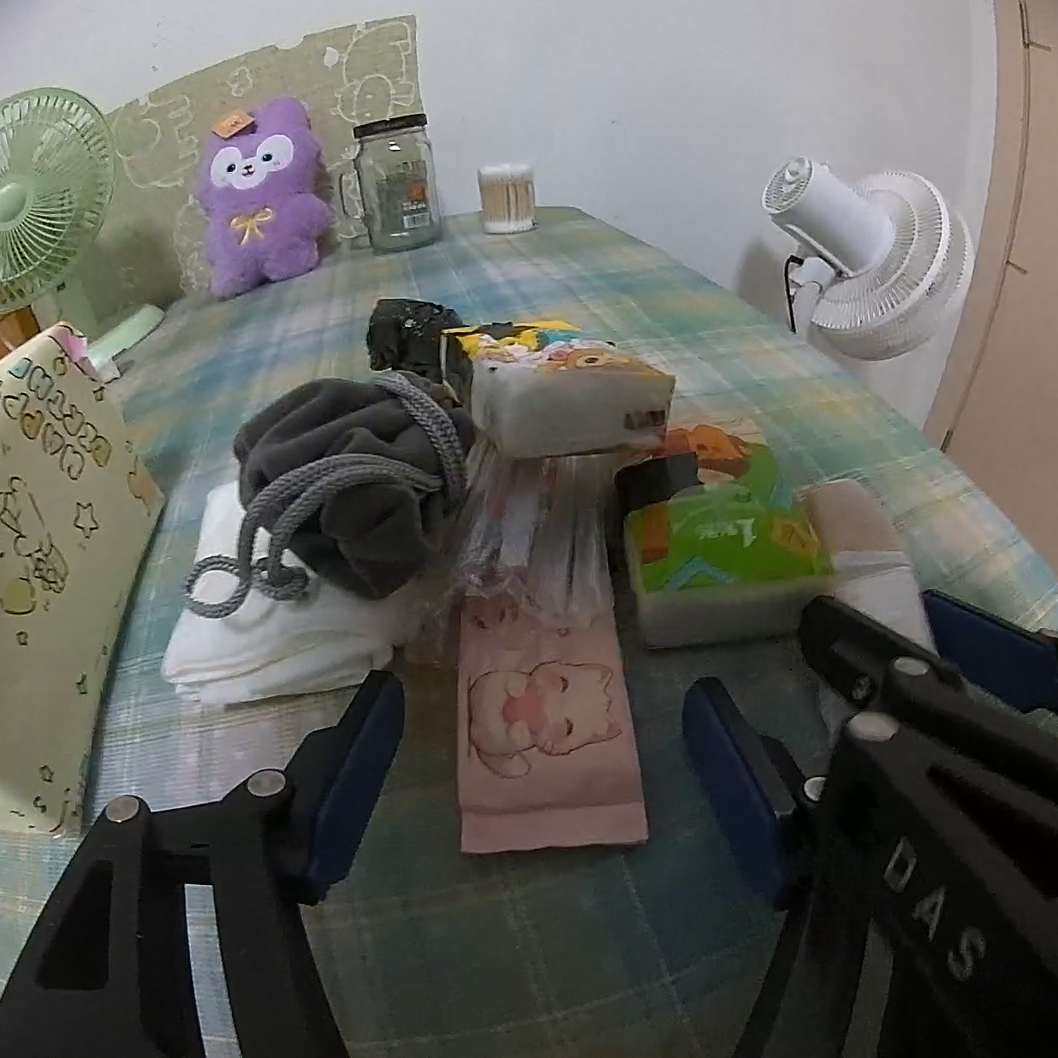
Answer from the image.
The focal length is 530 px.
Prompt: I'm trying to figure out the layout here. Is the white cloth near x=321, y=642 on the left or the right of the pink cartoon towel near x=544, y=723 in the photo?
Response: left

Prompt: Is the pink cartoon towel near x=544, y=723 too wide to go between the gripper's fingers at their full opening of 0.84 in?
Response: yes

